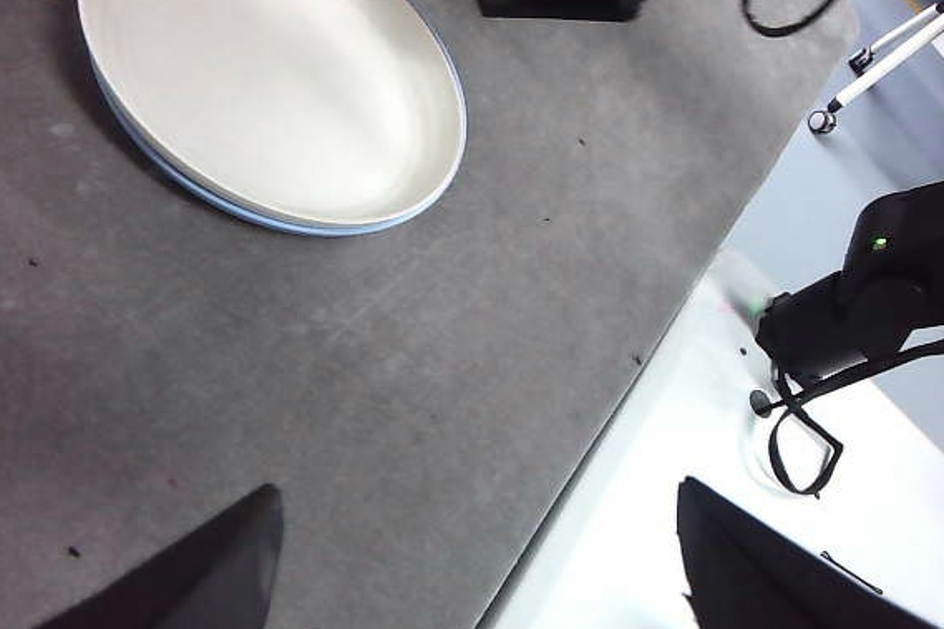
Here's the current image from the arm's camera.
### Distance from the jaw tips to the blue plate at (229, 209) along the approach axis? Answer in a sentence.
The forward offset of the blue plate at (229, 209) from the gripper's fingertips along the gripper's axis is 25.6 cm.

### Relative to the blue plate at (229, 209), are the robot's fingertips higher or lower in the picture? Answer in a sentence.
The robot's fingertips are lower in the picture.

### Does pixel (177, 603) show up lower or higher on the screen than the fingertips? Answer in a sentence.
Pixel (177, 603) is lower in the image.

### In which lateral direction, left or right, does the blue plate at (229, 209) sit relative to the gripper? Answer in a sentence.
To grasp the blue plate at (229, 209), the jaws have to slide left.

